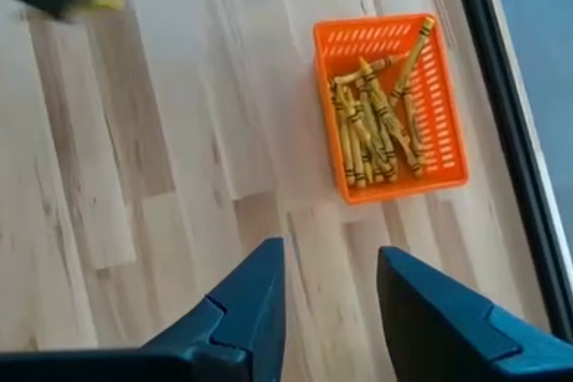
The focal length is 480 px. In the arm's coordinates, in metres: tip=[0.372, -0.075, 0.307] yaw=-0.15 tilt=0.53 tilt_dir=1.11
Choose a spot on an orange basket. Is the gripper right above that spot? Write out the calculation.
Orange basket: pixel (369, 38)
Spot straight below the gripper: (244, 254)
Offset right in the picture ≈ 0.104 m
Offset up in the picture ≈ 0.189 m
Picture right, in the arm's axes = (cos(yaw), sin(yaw)) = (cos(-0.15), sin(-0.15)) = (0.989, -0.149)
Picture up, in the arm's axes = (-sin(yaw), cos(yaw)) = (0.149, 0.989)
Move = offset right × picture right + offset up × picture up = 0.104 × (0.989, -0.149) + 0.189 × (0.149, 0.989) = (0.131, 0.171) m
Goal = tip + move = (0.372, -0.075) + (0.131, 0.171) = (0.503, 0.096) m
Distance to move = √(0.131² + 0.171²) = 0.215 m
Lined up (within 0.02 m)? 0.215 ≥ 0.02, so no
